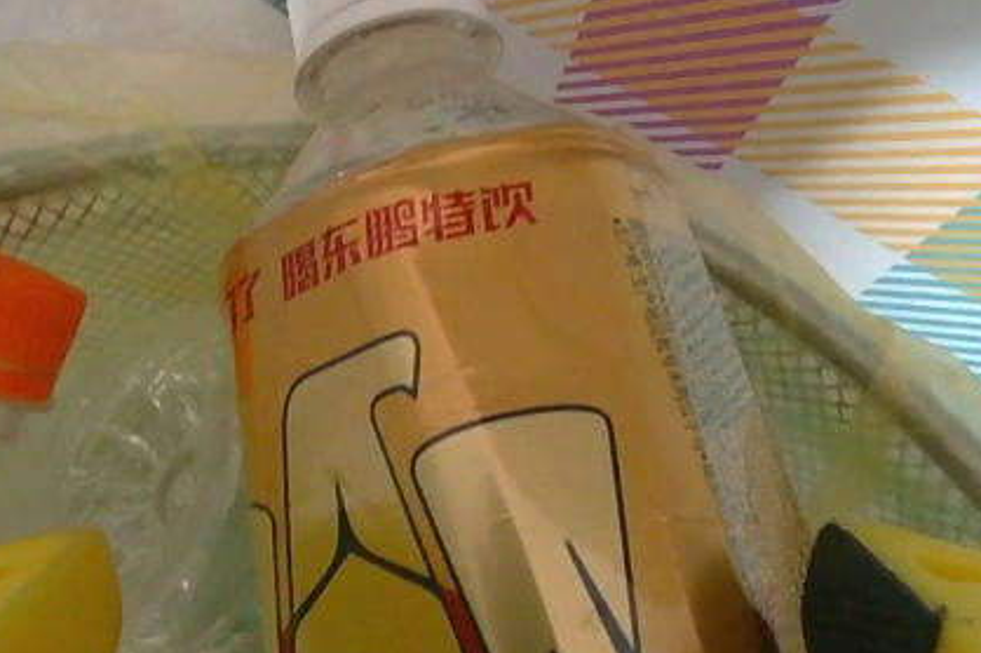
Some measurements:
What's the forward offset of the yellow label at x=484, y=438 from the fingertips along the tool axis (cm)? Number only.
0.7
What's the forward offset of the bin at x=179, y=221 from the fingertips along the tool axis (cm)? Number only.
7.3
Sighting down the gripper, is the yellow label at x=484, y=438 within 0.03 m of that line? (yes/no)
Yes
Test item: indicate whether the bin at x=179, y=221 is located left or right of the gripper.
left
